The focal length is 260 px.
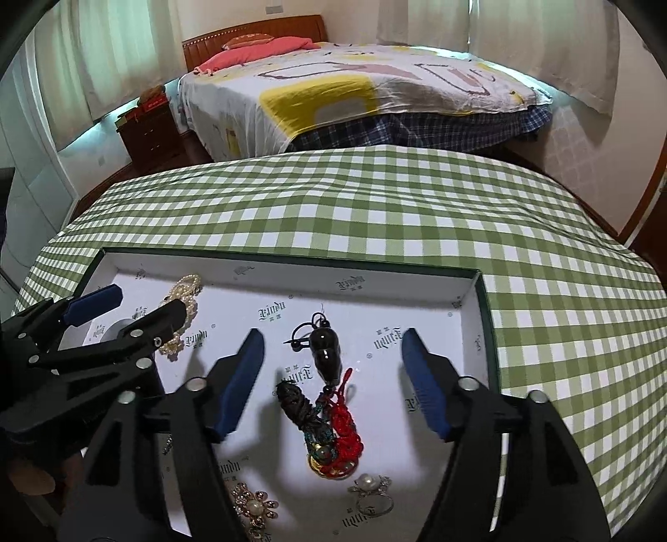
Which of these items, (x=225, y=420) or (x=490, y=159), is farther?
(x=490, y=159)

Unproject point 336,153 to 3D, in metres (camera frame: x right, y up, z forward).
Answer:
(0.003, 0.156, 0.323)

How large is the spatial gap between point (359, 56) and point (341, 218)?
890 mm

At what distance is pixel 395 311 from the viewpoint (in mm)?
159

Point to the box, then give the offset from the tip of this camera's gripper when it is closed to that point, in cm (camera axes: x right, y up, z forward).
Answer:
(484,325), offset (7.9, 0.6, -1.1)

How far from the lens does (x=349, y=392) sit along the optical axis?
0.429 feet

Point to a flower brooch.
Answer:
(252, 507)

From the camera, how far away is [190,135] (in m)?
1.827

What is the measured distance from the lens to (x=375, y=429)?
0.116 m

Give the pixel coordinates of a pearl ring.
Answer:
(371, 494)

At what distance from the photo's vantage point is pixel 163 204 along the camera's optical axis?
27.3 cm

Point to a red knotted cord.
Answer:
[346,425]

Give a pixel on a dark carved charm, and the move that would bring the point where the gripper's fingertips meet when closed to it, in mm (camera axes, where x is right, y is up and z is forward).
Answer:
(294, 396), offset (-22, -32, -5)

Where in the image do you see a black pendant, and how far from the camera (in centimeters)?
(325, 352), 13.4 centimeters

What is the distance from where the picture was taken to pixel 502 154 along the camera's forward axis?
3.955ft

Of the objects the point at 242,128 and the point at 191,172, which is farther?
the point at 242,128

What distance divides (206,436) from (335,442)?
0.243ft

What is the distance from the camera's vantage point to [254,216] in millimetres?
221

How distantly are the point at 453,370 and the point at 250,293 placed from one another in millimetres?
141

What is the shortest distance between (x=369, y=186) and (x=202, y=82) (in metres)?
1.109

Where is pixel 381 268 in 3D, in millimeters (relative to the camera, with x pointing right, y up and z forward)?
(27, 0, 144)

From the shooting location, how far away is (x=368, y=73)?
0.411m
